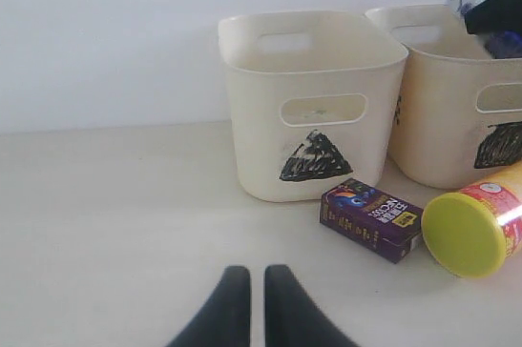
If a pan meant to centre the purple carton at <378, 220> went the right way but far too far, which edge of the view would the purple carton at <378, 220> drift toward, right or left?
left
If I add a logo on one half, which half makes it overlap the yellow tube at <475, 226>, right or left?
right
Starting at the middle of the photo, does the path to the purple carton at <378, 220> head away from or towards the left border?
away from
